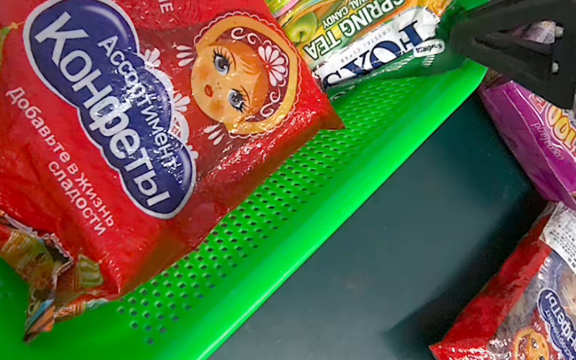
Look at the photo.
does the spot at pixel 181,141 sit further than 12 centimetres away from the lens
[1] Yes [2] No
Answer: 1
Could you estimate how far the spot at pixel 101,220 is from the camera?
[1] 11.9 centimetres [2] 42.9 centimetres [3] 22.6 centimetres [4] 81.3 centimetres
Answer: 3
What's the straight distance from the spot at pixel 181,141 over to the spot at pixel 515,50?
[1] 11.7 centimetres [2] 19.6 centimetres
Answer: 2
Which is farther from the spot the photo was taken from, the spot at pixel 234,242 or the spot at pixel 24,116?
[1] the spot at pixel 24,116 [2] the spot at pixel 234,242
Answer: 2
The spot at pixel 24,116 from the spot at pixel 239,230, distance?
[1] 16.9 centimetres [2] 12.0 centimetres
Answer: 2
how far past the spot at pixel 515,50 is the spot at pixel 547,279, depth-wise
[1] 12.9 centimetres [2] 5.8 centimetres [3] 3.9 centimetres [4] 8.7 centimetres
Answer: 1
